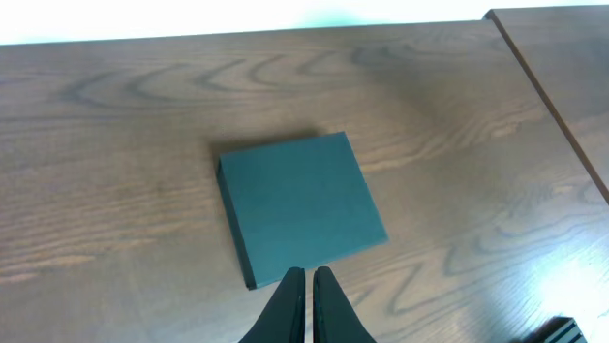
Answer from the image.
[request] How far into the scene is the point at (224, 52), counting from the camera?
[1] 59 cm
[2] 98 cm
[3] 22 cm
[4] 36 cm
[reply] 1
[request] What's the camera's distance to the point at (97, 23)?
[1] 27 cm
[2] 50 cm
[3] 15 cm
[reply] 2
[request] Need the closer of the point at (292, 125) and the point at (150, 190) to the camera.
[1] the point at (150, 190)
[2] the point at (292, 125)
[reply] 1
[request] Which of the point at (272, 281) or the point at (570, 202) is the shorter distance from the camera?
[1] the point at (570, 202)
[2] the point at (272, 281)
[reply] 2
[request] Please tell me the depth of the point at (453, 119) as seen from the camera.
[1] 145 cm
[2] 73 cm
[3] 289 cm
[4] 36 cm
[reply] 2
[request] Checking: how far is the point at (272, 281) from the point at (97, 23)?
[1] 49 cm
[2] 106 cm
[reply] 1
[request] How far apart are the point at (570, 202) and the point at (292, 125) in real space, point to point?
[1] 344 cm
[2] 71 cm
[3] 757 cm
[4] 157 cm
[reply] 2
